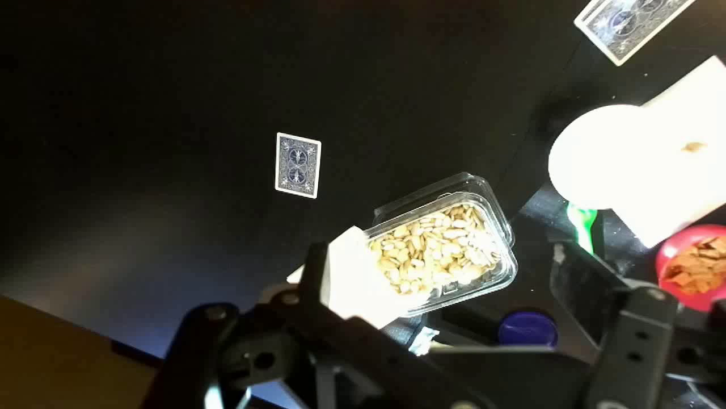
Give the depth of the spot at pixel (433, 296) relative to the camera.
585 millimetres or so.

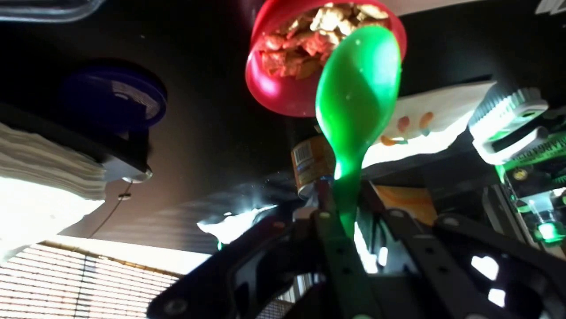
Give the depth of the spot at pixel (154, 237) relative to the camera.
715 millimetres or so.

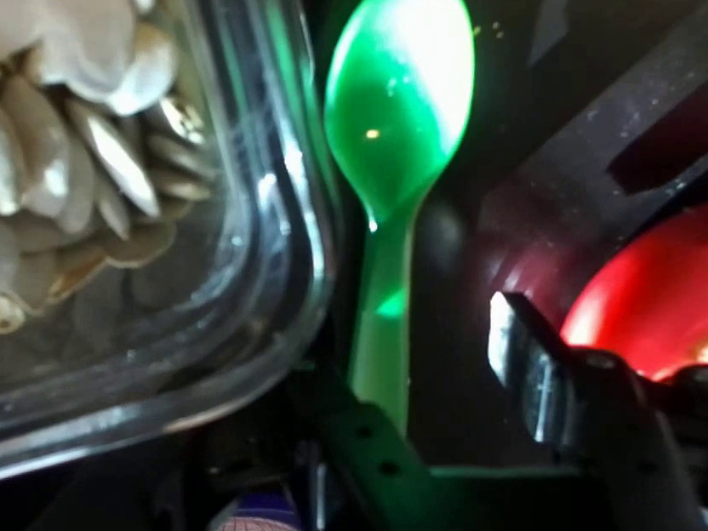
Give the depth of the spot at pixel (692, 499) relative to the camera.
85 millimetres or so.

